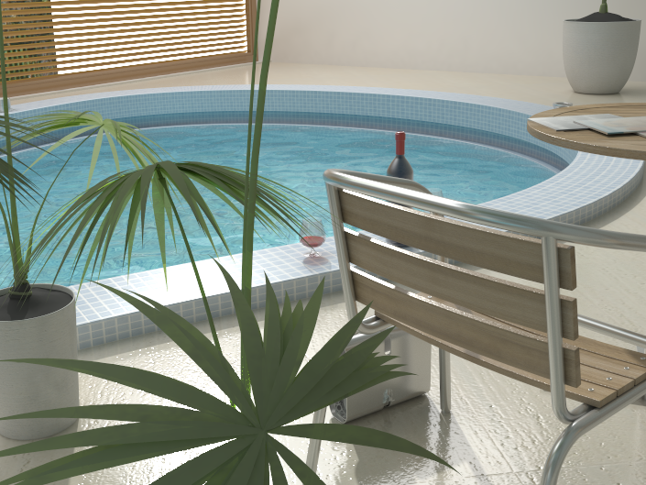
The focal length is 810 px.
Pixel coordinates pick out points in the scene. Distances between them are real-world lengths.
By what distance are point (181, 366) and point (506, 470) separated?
974mm

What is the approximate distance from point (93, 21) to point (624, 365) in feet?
27.8

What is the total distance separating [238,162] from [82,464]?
552 cm

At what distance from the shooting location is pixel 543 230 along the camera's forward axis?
4.05 feet

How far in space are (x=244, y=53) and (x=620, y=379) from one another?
9.72 meters

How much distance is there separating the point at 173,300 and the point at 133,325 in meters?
0.16

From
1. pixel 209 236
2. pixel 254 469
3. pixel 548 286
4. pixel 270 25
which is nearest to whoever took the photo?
pixel 254 469

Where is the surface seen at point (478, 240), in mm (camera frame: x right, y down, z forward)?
(260, -4, 1371)

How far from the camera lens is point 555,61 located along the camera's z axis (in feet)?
28.1

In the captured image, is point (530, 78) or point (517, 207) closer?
point (517, 207)

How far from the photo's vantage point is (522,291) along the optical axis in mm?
1348

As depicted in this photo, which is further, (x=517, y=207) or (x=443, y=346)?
(x=517, y=207)

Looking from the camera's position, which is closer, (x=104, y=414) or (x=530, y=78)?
(x=104, y=414)

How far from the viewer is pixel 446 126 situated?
6.91 metres

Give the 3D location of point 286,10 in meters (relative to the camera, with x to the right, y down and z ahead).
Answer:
(-0.48, -3.02, 10.43)

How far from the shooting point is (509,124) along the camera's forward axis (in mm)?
6198

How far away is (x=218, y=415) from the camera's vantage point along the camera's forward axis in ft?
2.26

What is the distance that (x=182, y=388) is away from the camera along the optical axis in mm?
703

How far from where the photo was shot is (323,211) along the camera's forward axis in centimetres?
482

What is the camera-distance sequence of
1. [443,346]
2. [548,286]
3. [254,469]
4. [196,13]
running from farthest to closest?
[196,13] → [443,346] → [548,286] → [254,469]

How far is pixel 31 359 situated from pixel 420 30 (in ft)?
29.8

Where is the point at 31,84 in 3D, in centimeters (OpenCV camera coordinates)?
(-299, -162, 816)

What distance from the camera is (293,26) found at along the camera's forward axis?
10.4m
